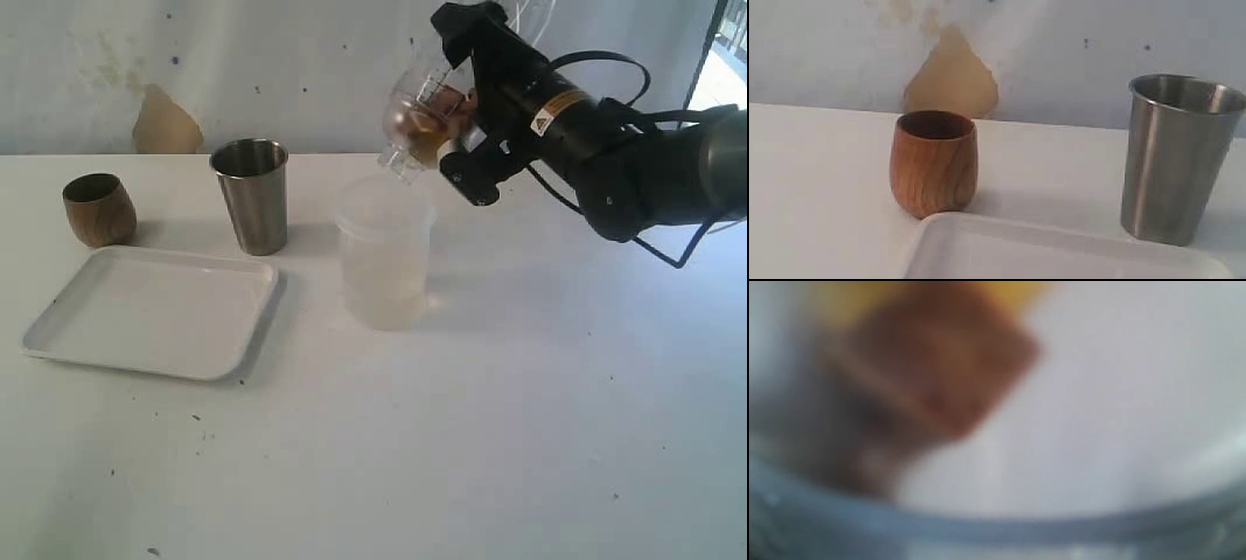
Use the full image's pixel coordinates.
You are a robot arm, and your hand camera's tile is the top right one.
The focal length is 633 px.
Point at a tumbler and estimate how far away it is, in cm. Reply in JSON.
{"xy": [1179, 158], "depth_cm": 45.2}
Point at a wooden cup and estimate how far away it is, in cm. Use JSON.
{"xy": [935, 163], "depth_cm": 48.9}
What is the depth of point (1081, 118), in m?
0.768
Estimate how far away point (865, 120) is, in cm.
72.7
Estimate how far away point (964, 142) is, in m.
0.491
